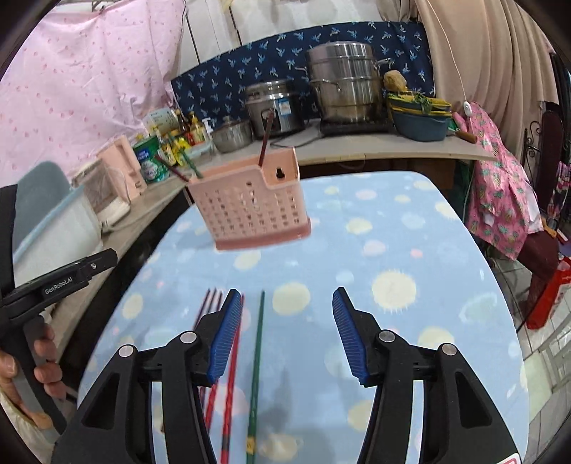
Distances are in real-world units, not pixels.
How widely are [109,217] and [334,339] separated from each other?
716 mm

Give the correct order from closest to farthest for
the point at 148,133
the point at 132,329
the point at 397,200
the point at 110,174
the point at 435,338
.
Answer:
the point at 435,338
the point at 132,329
the point at 397,200
the point at 110,174
the point at 148,133

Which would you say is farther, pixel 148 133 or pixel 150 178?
pixel 148 133

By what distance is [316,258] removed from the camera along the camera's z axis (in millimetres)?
339

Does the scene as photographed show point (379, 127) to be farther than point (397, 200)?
Yes

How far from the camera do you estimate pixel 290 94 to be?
777 millimetres

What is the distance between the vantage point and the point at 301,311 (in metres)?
0.27

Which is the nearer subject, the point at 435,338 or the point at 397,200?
the point at 435,338

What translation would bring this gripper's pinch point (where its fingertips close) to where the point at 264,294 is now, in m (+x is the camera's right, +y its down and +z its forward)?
(-0.034, 0.041, 0.180)

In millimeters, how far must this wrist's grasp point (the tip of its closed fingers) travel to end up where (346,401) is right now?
145

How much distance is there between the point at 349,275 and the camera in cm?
29.8

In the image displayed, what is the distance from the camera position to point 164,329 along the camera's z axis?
0.29 metres

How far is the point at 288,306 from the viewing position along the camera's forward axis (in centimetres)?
28.5

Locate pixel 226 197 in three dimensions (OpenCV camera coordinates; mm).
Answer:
(-97, -68, 342)

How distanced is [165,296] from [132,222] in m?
0.29

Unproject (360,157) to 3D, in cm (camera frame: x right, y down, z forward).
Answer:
(20.8, -23.4, 57.5)

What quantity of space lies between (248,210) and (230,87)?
1.03 meters

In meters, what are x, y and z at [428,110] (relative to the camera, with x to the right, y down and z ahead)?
(0.435, -0.398, 0.488)

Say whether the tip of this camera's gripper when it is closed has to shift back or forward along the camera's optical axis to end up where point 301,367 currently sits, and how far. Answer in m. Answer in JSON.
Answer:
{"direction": "forward", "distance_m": 0.087}

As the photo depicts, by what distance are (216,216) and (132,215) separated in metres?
0.39

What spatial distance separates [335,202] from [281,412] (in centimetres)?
39.1

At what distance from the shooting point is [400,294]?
25.2 cm

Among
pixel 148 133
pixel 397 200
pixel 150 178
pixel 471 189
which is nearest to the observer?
pixel 397 200

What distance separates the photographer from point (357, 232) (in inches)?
14.25

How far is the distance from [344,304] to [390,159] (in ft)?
2.11

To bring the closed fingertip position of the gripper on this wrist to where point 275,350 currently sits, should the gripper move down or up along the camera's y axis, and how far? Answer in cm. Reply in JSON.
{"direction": "down", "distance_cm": 9.4}

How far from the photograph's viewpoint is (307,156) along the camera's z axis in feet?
2.05
